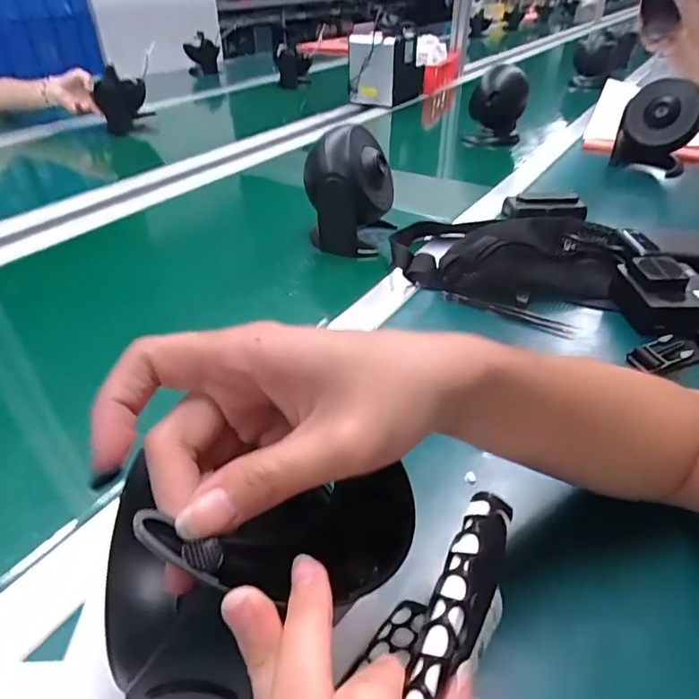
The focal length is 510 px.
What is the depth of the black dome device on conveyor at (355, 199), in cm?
61.5
